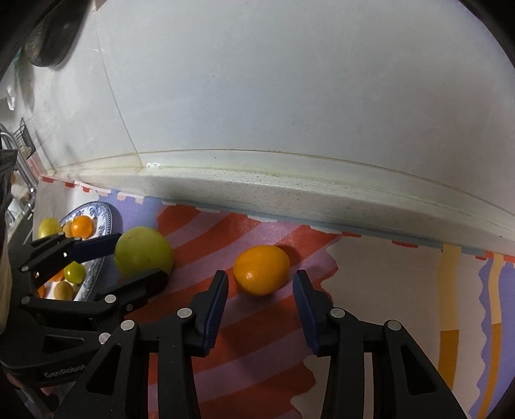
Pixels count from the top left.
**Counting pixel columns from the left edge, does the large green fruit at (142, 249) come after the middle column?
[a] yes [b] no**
b

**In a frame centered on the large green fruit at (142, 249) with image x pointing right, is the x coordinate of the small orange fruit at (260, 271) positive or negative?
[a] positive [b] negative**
a

